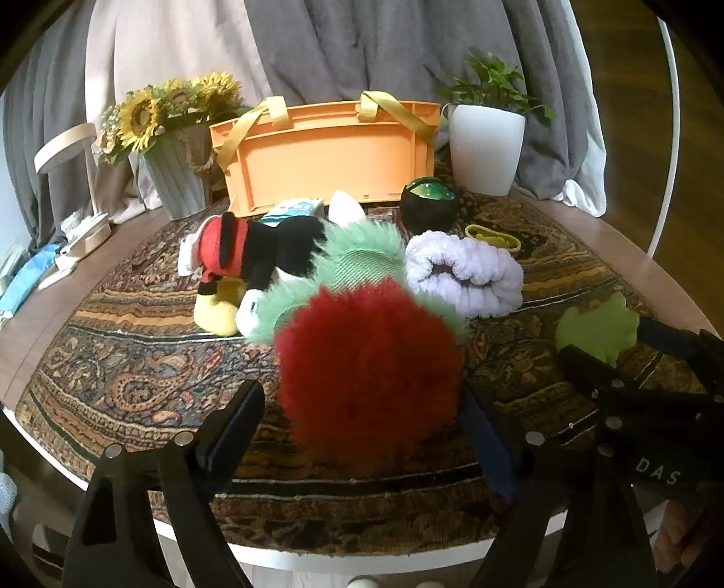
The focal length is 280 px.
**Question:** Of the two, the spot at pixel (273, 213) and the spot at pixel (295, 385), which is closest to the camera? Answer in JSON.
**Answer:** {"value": "spot at pixel (295, 385)"}

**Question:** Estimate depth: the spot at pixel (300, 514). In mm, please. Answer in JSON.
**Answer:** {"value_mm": 90}

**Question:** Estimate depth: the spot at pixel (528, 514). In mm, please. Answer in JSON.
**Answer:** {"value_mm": 41}

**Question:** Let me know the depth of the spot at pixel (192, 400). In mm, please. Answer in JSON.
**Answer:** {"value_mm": 134}

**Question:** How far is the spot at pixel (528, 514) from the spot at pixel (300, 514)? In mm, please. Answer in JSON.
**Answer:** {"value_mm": 89}

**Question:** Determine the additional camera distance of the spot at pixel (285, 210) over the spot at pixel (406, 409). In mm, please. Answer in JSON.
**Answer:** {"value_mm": 194}

